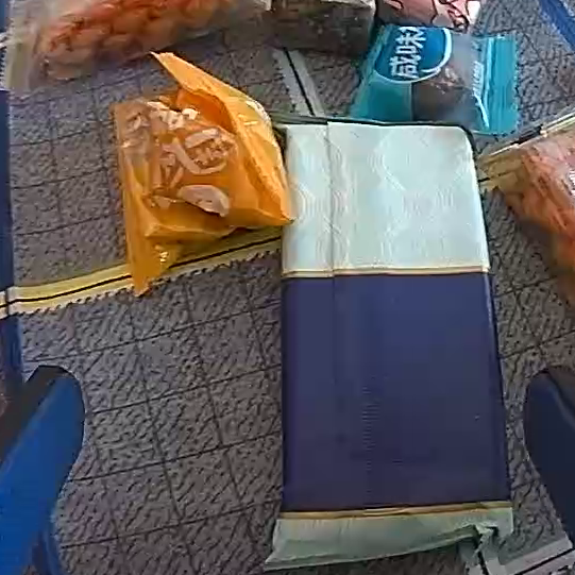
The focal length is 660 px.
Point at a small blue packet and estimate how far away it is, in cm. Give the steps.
Location: (419, 73)
Edges: (362, 68), (515, 87)
Apparent span = √((515 − 362)² + (87 − 68)²) = 154 px
Real span ≈ 4.6 cm
Depth = focal length × real span / apparent span = 660 × 4.6 / 154 = 19.7 cm
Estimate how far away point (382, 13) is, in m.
0.21
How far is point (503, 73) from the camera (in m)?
0.19
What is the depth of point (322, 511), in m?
0.14
